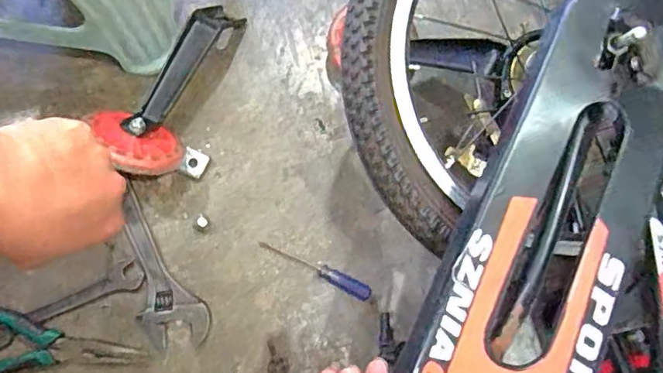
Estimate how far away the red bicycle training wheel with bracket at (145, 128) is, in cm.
59.6
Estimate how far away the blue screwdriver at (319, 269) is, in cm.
58.0
